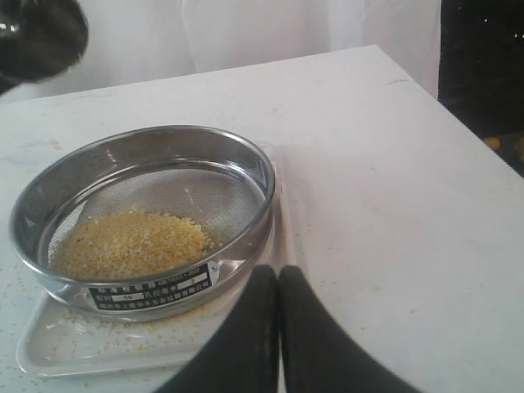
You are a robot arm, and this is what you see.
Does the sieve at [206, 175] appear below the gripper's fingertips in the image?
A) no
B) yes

A) no

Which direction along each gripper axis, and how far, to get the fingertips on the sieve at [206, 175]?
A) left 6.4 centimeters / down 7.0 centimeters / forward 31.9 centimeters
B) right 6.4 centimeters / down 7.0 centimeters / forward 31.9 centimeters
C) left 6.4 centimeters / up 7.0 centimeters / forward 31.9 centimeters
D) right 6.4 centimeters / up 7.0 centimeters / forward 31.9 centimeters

A) left 6.4 centimeters / down 7.0 centimeters / forward 31.9 centimeters

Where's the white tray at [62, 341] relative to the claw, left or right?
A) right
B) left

B) left

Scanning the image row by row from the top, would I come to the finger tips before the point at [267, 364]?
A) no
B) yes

B) yes

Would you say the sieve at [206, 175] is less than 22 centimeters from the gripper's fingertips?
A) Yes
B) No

B) No

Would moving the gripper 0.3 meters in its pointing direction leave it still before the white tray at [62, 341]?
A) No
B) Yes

A) No

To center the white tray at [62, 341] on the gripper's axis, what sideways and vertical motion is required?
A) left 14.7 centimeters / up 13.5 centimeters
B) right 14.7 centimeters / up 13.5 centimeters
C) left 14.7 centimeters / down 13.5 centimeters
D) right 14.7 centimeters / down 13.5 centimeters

C) left 14.7 centimeters / down 13.5 centimeters

